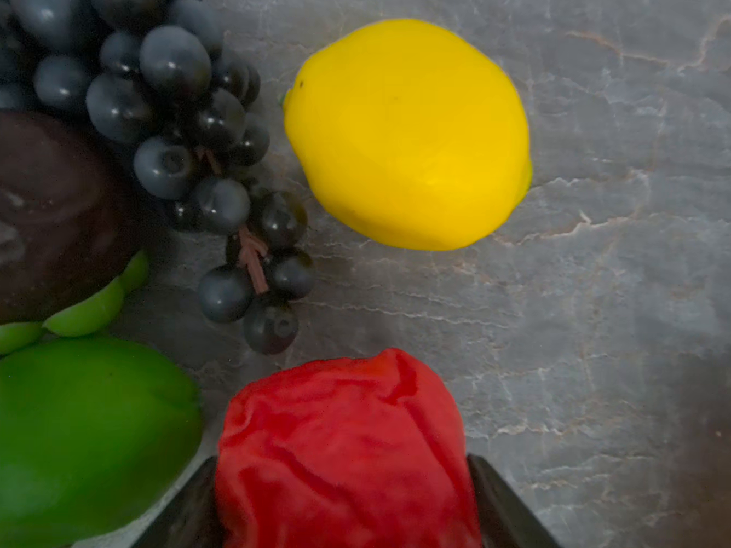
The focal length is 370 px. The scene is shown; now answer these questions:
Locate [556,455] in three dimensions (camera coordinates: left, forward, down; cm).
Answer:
(-7.9, 15.9, 7.0)

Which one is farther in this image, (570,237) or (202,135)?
(570,237)

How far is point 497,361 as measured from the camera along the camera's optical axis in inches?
6.27

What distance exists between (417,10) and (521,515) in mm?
194

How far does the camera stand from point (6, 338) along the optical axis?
96 millimetres

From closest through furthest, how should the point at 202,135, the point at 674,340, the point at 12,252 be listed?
the point at 12,252 < the point at 202,135 < the point at 674,340

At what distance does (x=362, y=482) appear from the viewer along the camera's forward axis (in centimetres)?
7.6

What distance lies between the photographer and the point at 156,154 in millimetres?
101

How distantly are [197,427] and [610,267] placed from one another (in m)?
0.18

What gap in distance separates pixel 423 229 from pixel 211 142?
0.07m

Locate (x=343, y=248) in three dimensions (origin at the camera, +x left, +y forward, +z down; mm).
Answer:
(10, 153, -10)

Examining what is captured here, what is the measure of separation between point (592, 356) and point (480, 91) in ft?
0.40

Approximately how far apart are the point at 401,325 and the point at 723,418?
0.15 meters

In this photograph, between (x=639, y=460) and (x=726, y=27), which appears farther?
(x=726, y=27)

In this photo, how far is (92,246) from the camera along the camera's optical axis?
3.85 inches

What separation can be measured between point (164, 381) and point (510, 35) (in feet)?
0.69

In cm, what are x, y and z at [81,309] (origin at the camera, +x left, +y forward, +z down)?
(8.1, 10.0, 0.9)

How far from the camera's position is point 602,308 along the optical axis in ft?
0.57

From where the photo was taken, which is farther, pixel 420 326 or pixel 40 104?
pixel 420 326

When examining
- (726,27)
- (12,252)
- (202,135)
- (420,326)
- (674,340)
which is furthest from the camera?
(726,27)

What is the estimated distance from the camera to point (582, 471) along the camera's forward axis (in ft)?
0.52

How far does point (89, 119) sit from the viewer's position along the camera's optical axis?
0.10 m

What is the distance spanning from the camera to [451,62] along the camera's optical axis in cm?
11.0
